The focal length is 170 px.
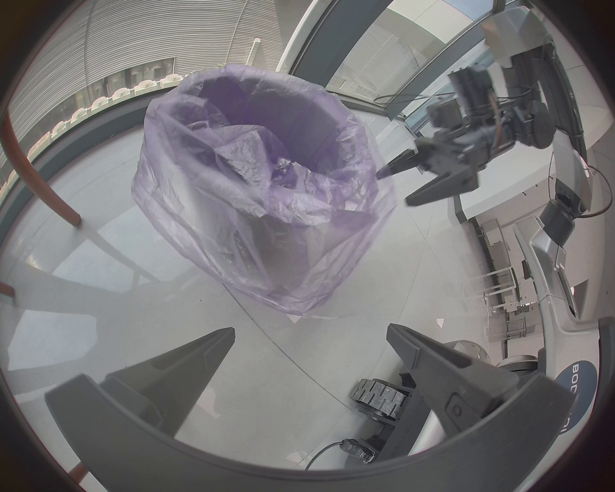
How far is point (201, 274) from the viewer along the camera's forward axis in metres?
0.26

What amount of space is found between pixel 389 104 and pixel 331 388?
7.290ft

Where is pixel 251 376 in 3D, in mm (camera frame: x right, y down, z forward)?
(-101, 227, 237)

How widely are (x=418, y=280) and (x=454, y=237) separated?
0.88 meters

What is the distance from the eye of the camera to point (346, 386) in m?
0.30

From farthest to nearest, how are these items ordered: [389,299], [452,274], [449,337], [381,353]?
[452,274]
[449,337]
[389,299]
[381,353]

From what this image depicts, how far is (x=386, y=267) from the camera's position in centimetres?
49.5

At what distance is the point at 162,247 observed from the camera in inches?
9.25

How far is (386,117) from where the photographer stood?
141.3 cm

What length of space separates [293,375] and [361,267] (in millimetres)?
311

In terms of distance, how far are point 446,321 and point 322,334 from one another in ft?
2.19

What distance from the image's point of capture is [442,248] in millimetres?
812

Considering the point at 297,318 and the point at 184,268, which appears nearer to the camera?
the point at 184,268

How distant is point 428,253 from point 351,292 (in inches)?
21.37

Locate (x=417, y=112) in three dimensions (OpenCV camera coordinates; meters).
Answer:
(1.531, -1.899, 1.678)

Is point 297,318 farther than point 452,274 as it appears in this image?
No

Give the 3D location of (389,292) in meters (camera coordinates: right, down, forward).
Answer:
(0.243, 0.137, 0.465)

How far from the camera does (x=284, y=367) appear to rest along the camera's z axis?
0.27 metres

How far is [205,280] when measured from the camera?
25.7 centimetres

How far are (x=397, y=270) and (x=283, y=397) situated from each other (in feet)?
1.60

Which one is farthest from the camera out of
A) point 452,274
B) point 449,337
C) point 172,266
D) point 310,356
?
point 452,274

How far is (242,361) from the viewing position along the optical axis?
240 millimetres

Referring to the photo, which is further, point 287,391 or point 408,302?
point 408,302
